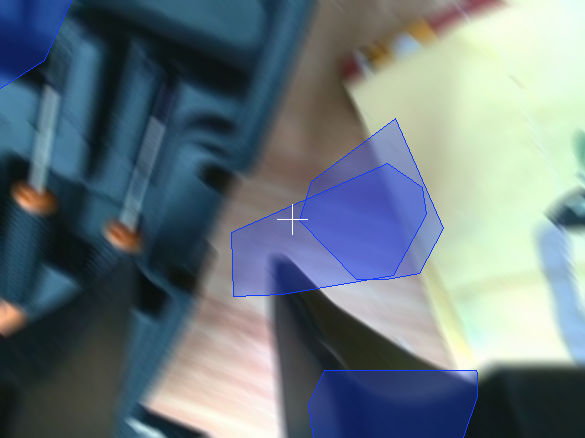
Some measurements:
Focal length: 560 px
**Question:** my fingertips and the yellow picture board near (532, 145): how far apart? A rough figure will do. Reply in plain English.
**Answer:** 9 cm, roughly.

